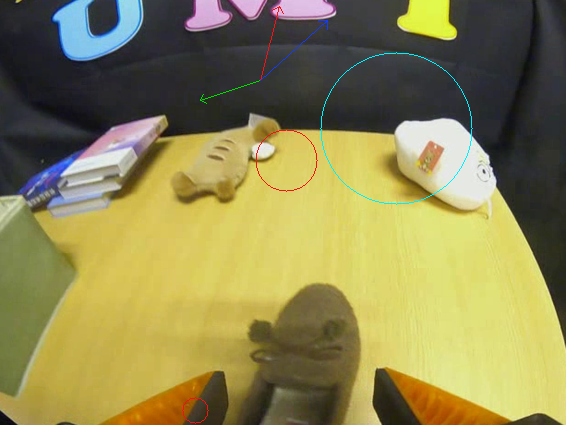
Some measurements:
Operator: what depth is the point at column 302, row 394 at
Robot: 19.6 cm
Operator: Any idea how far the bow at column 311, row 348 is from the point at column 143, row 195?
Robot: 49.0 cm
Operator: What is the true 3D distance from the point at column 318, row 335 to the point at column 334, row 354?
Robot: 2.4 cm
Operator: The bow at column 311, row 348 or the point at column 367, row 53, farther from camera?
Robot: The point at column 367, row 53
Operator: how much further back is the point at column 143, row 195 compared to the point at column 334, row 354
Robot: 35.1 cm
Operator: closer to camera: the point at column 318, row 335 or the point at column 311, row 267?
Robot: The point at column 318, row 335
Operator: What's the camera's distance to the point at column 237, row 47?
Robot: 63.6 cm
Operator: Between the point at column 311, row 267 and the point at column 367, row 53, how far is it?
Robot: 61.4 cm
